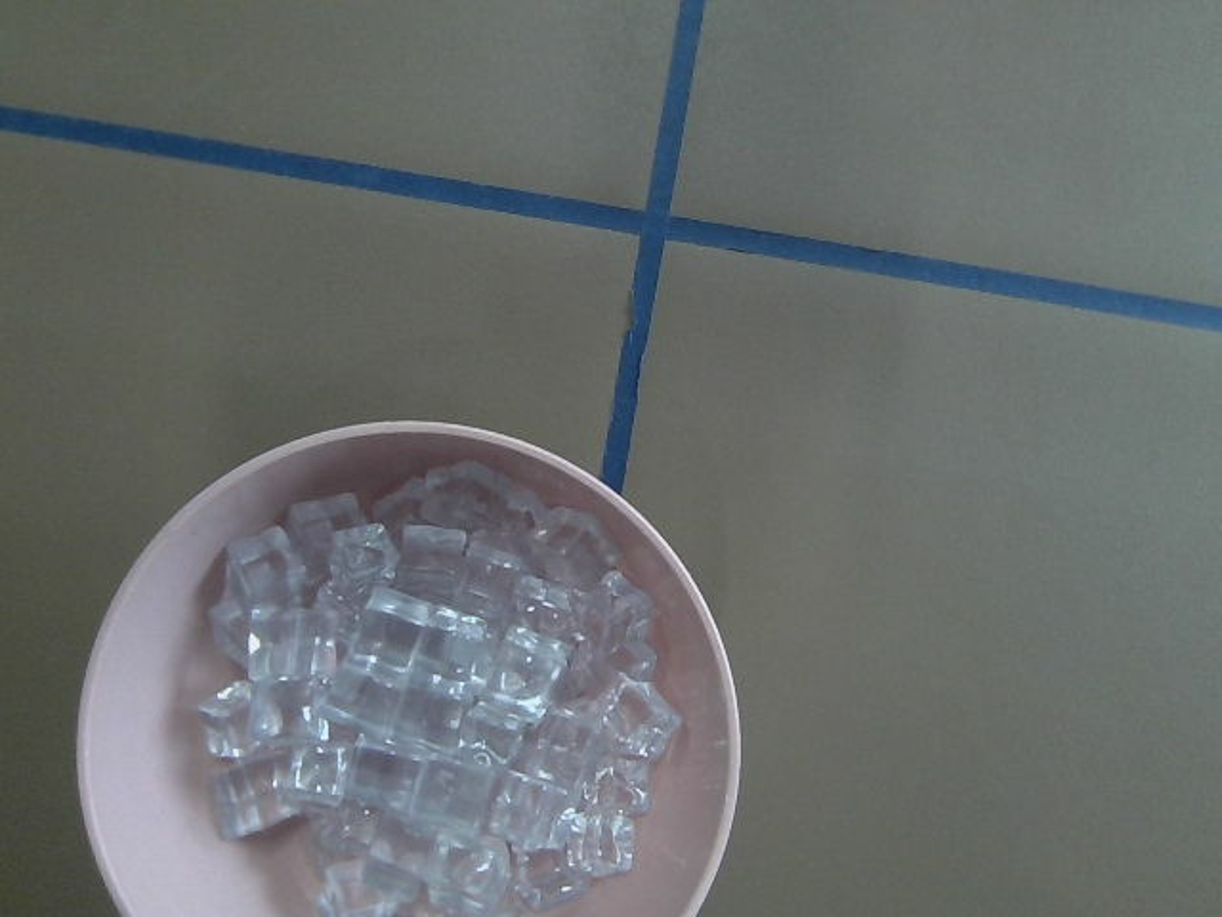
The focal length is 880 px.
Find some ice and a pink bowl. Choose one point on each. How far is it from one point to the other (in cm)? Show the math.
Ice: at (249, 803), depth ≈ 31.3 cm
Pink bowl: at (142, 763), depth ≈ 29.0 cm
Offset in the image plane ≈ 3.4 cm
Depth offset = 31.3 − 29.0 = 2.3 cm
Distance = √(offset in the image plane² + depth offset²) = √(3.4² + 2.3²) = 4.1 cm
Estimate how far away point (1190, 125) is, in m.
0.369
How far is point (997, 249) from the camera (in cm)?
36.8
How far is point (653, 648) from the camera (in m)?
0.327
